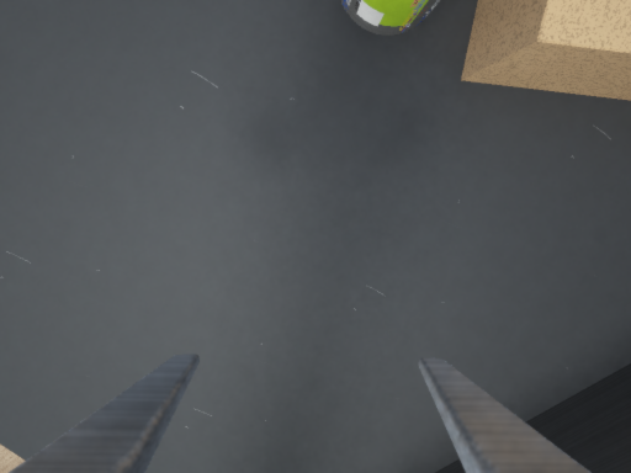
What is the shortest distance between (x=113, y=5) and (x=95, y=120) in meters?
0.077

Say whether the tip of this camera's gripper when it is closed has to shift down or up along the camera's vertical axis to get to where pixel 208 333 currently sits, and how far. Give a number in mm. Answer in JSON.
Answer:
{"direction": "down", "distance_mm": 49}

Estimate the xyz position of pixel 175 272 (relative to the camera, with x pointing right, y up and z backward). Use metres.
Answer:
(-0.122, -0.032, -0.238)

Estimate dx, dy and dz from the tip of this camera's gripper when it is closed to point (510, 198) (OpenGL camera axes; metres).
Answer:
(0.165, 0.073, -0.136)

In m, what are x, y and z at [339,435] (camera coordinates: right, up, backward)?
(0.026, -0.213, -0.293)

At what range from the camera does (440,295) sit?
9.86 inches

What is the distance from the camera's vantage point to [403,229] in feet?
0.764

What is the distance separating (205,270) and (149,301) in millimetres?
60

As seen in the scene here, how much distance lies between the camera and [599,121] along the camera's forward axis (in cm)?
21.3

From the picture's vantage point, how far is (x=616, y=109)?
0.211 m

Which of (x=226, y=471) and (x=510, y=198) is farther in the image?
(x=226, y=471)

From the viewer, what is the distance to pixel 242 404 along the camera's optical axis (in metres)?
0.279

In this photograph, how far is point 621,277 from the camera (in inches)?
9.86

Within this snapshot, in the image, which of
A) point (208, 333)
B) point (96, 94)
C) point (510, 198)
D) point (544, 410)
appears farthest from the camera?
point (544, 410)

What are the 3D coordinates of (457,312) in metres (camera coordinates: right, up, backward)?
(0.133, -0.071, -0.256)

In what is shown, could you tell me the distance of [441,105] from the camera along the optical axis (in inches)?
8.14

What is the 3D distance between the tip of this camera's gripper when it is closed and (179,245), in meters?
0.183

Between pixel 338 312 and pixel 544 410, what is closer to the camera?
pixel 338 312

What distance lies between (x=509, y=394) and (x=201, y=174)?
36.8 cm

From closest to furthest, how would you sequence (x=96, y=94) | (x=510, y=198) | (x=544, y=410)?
(x=96, y=94) < (x=510, y=198) < (x=544, y=410)

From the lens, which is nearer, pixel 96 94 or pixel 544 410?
pixel 96 94

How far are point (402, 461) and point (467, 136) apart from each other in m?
0.343

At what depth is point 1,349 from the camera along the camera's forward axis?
254mm

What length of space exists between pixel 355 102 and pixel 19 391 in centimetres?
41.2

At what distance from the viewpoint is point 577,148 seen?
21.8 centimetres

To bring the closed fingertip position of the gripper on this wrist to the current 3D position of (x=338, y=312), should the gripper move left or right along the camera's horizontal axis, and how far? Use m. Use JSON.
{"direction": "right", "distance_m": 0.023}

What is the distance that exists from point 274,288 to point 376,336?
108 millimetres
